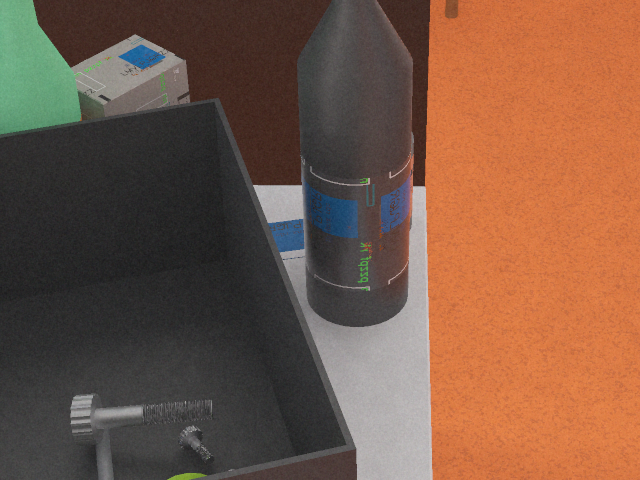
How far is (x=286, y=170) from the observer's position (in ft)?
5.680

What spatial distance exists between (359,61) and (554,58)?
6.257 ft

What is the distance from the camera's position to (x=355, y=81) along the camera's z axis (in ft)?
3.291

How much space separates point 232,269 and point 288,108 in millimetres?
505

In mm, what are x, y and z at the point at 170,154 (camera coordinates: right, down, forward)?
(-124, -71, 1136)

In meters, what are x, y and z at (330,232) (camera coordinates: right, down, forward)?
(0.008, -0.006, 1.094)

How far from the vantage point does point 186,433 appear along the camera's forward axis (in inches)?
40.69

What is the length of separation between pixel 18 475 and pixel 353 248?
0.313m

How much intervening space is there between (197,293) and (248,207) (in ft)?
0.564

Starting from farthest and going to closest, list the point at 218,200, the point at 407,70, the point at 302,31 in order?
the point at 302,31 → the point at 218,200 → the point at 407,70

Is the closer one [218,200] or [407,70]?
[407,70]

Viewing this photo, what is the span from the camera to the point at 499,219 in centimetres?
242.4

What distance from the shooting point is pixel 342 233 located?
1090mm

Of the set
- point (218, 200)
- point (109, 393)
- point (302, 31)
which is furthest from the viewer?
point (302, 31)

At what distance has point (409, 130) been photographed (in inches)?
41.79

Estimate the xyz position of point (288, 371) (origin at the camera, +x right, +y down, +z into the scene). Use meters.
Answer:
(-0.023, 0.096, 0.994)

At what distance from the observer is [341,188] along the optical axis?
106.1 centimetres

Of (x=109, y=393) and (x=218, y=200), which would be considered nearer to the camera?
(x=109, y=393)

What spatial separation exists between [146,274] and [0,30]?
256 mm

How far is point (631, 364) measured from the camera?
213.4cm

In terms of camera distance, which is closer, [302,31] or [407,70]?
[407,70]

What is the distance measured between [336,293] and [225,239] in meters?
0.130

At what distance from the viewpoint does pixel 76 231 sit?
1158 millimetres
